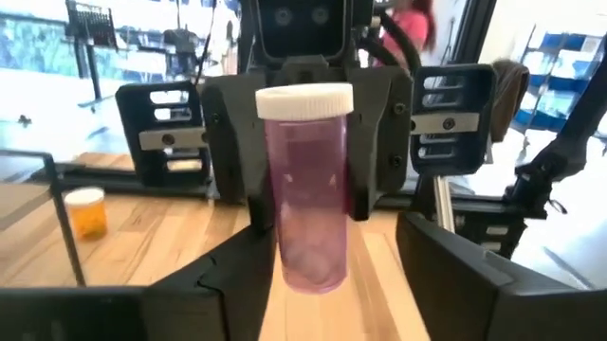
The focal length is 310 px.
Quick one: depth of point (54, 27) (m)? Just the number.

3.424

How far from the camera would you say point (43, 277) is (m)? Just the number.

0.376

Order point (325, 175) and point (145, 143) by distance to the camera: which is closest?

point (325, 175)

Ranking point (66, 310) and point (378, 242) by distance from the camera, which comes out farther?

point (378, 242)

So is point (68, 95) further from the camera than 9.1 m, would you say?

no

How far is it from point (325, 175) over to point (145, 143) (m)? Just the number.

0.113

